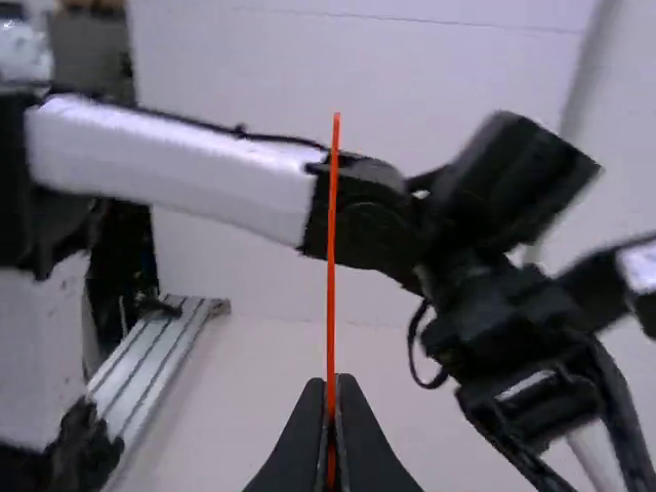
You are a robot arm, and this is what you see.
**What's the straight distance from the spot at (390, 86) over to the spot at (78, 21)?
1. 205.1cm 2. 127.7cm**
2

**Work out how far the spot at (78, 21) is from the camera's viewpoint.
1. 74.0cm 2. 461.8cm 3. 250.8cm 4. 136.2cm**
4

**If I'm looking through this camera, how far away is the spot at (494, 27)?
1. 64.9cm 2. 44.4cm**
1

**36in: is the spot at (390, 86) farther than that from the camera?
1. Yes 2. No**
2

